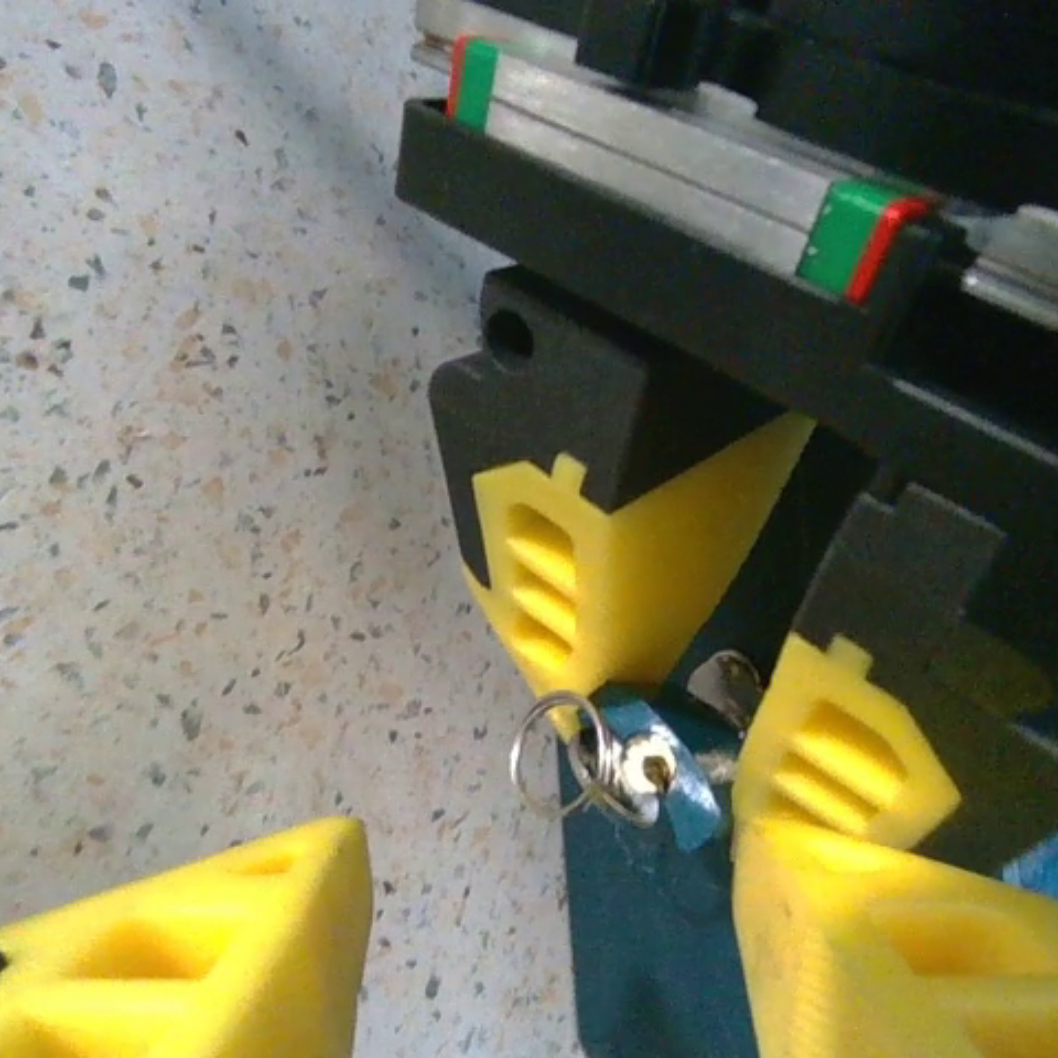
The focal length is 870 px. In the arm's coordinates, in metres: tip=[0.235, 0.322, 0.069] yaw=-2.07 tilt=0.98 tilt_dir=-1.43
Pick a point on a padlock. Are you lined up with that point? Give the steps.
Padlock: pixel (673, 801)
Spot straight below the gripper: (255, 783)
Offset right in the picture ≈ 0.027 m
Offset up in the picture ≈ 0.001 m
Picture right, in the arm's axes = (cos(yaw), sin(yaw)) = (cos(-2.07), sin(-2.07)) = (-0.479, -0.878)
Picture up, in the arm's axes = (-sin(yaw), cos(yaw)) = (0.878, -0.479)
Move = offset right · picture right + offset up · picture up = 0.027 · (-0.479, -0.878) + 0.001 · (0.878, -0.479) = (-0.012, -0.024) m
Goal = tip + move = (0.235, 0.322) + (-0.012, -0.024) = (0.223, 0.298) m
Distance to move = √((-0.012)² + (-0.024)²) = 0.027 m
Lined up (within 0.02 m)? 0.027 ≥ 0.02, so no
